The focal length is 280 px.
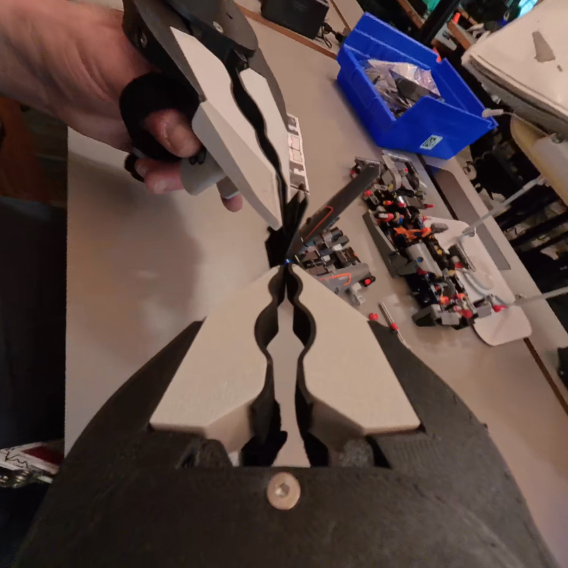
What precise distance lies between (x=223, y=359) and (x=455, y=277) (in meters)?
0.395

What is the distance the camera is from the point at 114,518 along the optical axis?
0.146 ft

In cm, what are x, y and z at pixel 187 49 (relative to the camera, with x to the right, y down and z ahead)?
(-4.6, -11.0, 13.9)

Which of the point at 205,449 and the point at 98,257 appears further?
the point at 98,257

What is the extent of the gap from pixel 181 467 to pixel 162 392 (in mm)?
20

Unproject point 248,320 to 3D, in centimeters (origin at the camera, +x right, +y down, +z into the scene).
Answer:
(-1.2, 1.3, 9.4)

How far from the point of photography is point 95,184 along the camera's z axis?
0.799 ft

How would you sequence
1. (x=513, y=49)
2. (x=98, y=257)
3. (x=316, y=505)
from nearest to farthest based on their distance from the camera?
(x=316, y=505) → (x=98, y=257) → (x=513, y=49)

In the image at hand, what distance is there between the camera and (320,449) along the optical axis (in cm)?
21.9

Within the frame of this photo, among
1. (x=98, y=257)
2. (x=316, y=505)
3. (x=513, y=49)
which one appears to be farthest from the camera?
(x=513, y=49)

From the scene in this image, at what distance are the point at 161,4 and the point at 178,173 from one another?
0.080m

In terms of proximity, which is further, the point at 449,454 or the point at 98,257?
the point at 98,257

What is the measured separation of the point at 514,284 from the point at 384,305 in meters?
0.373

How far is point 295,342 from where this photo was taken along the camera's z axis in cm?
25.7

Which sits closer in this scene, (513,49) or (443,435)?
(443,435)

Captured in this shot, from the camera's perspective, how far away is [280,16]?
0.553 metres

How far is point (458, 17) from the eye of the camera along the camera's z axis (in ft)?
9.295

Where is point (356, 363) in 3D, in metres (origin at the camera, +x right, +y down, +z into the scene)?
(0.020, 0.023, 0.078)

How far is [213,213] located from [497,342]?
422mm

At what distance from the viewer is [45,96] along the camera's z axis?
0.188 metres

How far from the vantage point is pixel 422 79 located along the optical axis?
2.012 feet

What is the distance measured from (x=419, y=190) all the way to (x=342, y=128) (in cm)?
18.4

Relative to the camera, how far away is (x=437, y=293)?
13.74 inches
